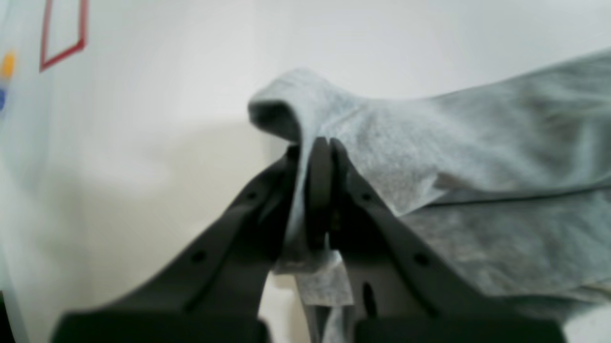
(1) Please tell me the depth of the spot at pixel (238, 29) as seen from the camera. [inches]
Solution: 9.3 inches
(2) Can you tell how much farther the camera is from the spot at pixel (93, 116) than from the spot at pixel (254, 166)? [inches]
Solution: 3.0 inches
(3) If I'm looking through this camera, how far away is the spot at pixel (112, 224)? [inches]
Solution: 11.4 inches
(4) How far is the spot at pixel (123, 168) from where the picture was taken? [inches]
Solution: 11.2 inches
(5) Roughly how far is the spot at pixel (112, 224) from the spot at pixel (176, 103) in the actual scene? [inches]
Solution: 6.2 inches
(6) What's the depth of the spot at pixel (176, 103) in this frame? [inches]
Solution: 10.2 inches
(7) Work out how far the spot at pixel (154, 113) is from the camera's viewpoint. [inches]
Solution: 10.6 inches
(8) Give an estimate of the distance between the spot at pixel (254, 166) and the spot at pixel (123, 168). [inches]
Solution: 6.6 inches
